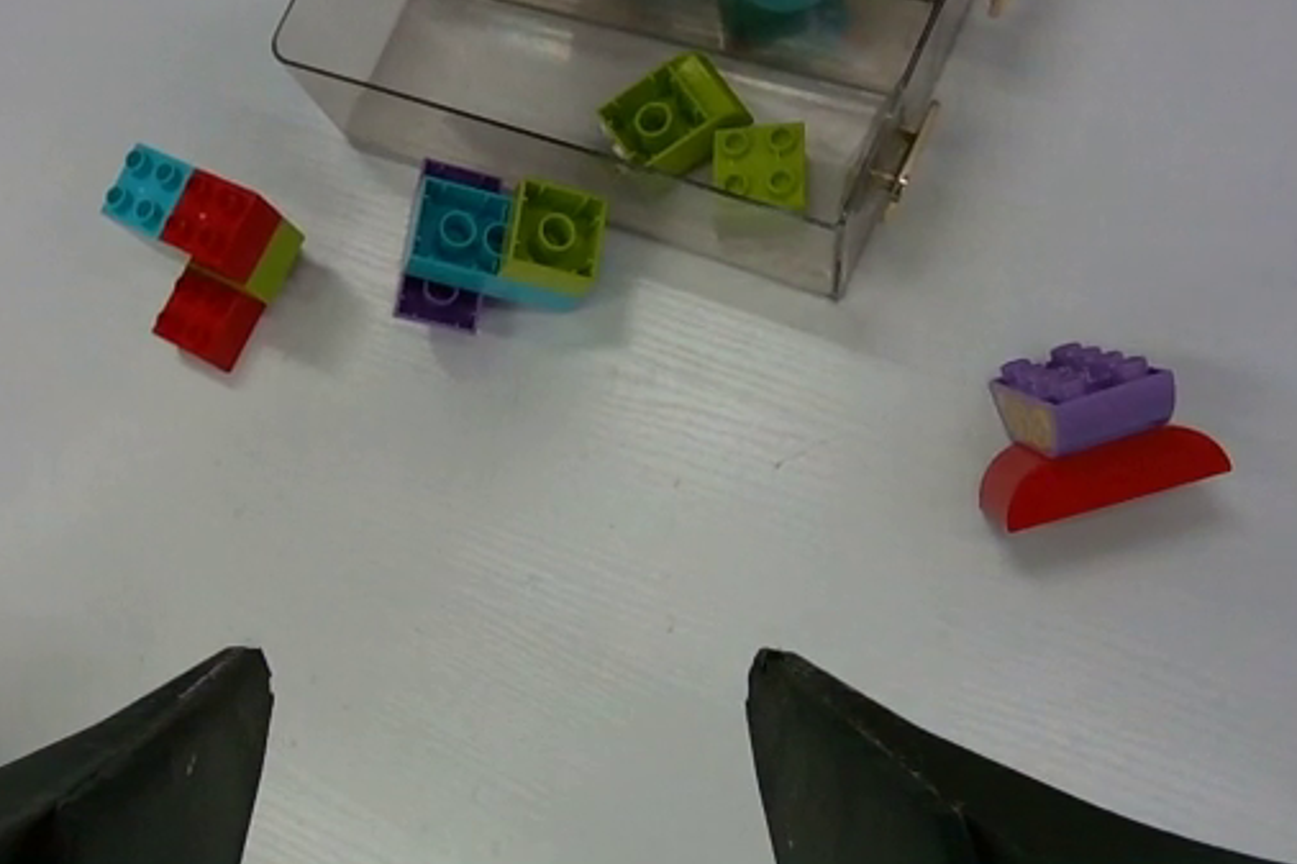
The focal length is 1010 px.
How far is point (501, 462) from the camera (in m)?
0.388
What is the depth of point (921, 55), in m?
0.302
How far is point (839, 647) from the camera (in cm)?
34.2
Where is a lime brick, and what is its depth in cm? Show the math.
Pixel: (662, 124)
Endpoints: (646, 78), (702, 162)
Apparent size = √((702 - 646)² + (162 - 78)²) = 101 px
Actual size ≈ 3.8 cm
Depth = focal length · actual size / apparent size = 1010 · 3.8 / 101 = 38.0 cm
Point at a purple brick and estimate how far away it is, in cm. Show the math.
Pixel: (1085, 398)
Endpoints: (1004, 418), (1163, 370)
Apparent size = √((1163 - 1004)² + (418 - 370)²) = 166 px
Actual size ≈ 4.9 cm
Depth = focal length · actual size / apparent size = 1010 · 4.9 / 166 = 29.8 cm
